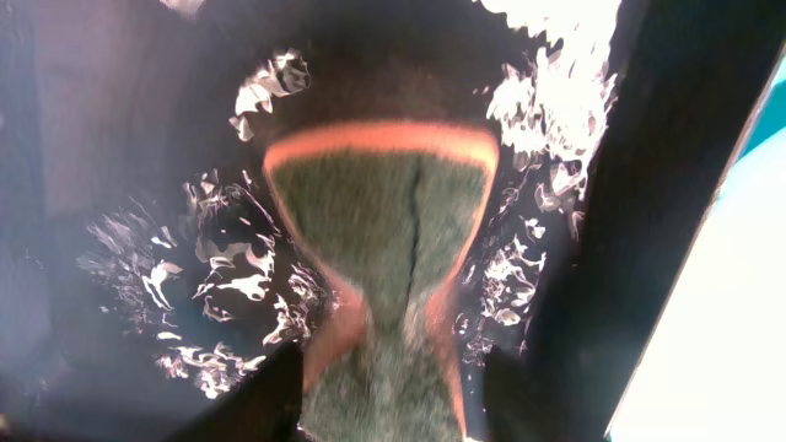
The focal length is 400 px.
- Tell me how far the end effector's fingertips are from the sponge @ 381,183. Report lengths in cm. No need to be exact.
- It's 4 cm.
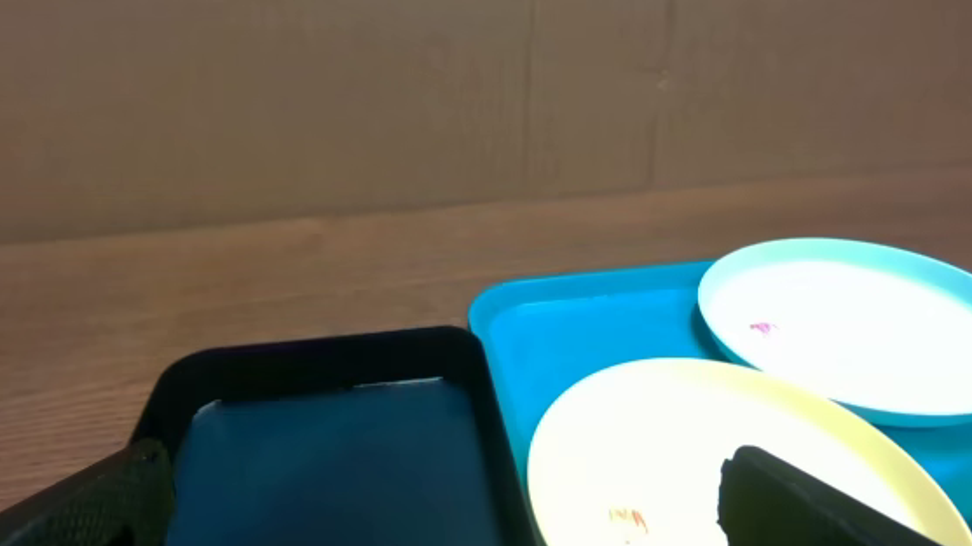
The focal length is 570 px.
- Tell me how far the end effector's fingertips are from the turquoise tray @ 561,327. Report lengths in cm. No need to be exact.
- It's 33 cm.
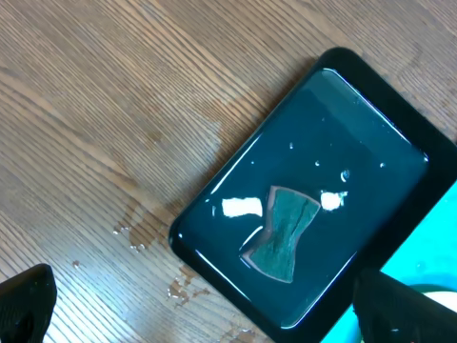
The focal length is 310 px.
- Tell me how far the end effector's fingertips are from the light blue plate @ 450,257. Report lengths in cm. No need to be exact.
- It's 38 cm.
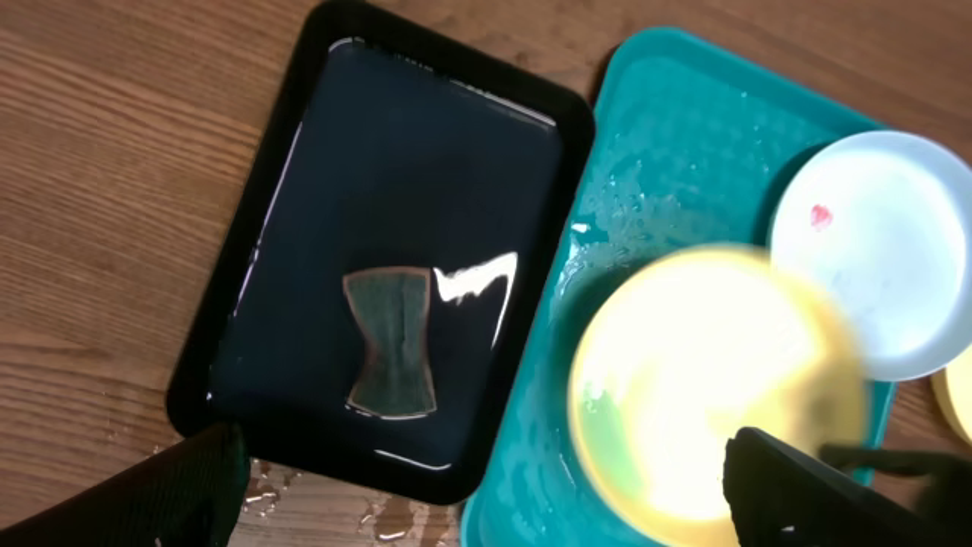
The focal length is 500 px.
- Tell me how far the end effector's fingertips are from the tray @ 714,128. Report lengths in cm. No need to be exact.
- It's 35 cm.
